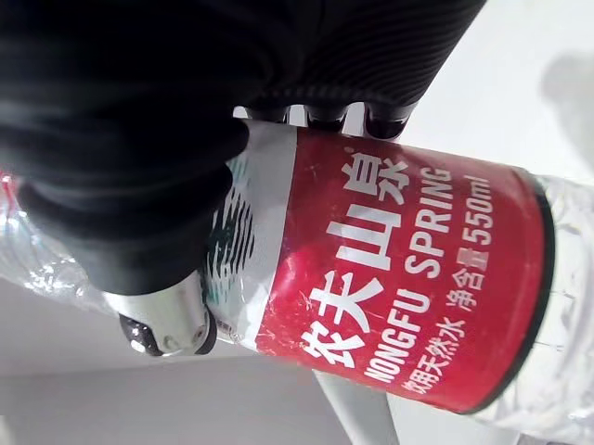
| the label at pixel (x=408, y=287) depth value | 7 cm. |
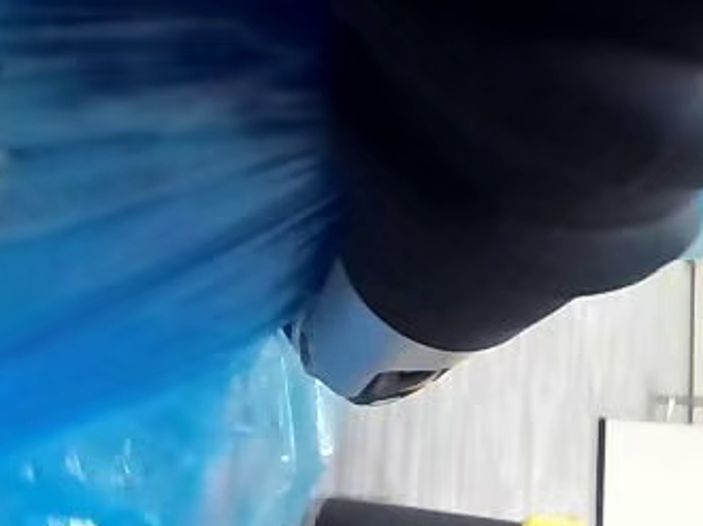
| the spot at pixel (x=288, y=116) depth value | 7 cm. |
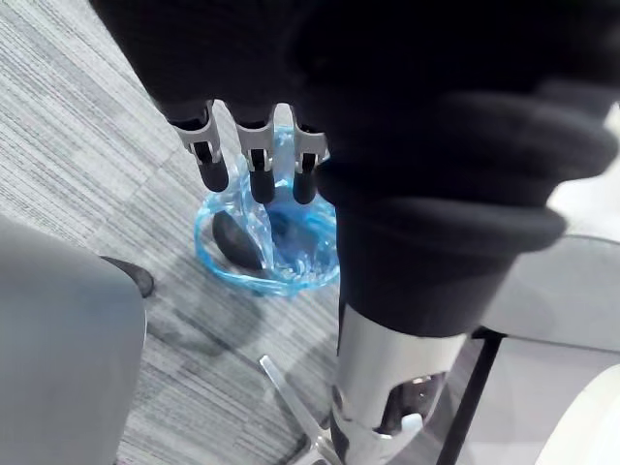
| the spot at pixel (x=151, y=108) depth value | 54 cm. |
